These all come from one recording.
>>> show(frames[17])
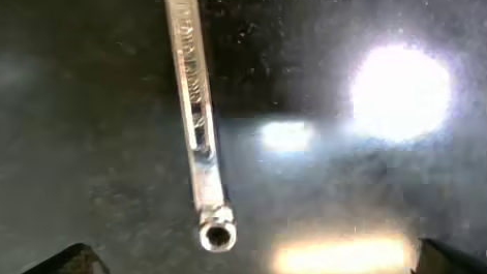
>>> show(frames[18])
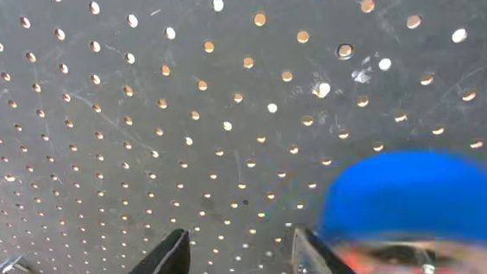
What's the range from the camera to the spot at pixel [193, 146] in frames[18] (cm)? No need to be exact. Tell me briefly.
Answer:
Looks like 17 centimeters.
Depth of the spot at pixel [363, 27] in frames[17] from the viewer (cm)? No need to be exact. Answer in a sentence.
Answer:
I'd estimate 14 centimeters.
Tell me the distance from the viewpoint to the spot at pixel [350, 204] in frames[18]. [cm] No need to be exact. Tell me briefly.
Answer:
17 centimeters or so.
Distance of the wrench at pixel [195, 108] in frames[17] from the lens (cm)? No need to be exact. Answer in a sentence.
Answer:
The camera is 16 centimeters from the wrench at pixel [195, 108] in frames[17].
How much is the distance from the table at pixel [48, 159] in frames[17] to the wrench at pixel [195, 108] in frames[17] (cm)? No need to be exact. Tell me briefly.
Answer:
Estimated: 8 centimeters.
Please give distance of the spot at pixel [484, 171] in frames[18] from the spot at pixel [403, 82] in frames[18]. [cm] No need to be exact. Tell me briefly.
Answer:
Just about 7 centimeters.
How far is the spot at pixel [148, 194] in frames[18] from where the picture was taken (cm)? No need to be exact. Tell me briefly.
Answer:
About 20 centimeters.
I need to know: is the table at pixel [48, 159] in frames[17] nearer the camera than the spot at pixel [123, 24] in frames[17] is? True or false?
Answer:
False.
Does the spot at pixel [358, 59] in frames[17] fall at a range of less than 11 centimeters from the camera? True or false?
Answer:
False.
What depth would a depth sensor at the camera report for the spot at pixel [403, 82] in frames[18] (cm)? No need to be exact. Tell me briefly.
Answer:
Close to 13 centimeters.
